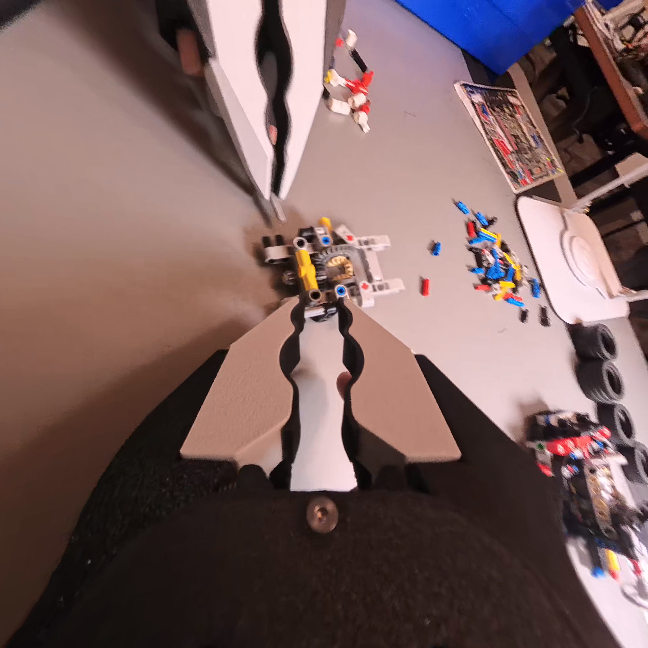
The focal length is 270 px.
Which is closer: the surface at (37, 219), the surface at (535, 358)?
surface at (37, 219)

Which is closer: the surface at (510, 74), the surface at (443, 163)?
surface at (443, 163)

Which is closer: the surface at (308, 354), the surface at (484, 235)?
surface at (308, 354)

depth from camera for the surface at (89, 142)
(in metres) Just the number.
0.142

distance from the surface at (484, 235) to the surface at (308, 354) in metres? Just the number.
0.237

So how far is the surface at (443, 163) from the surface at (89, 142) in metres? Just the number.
0.302

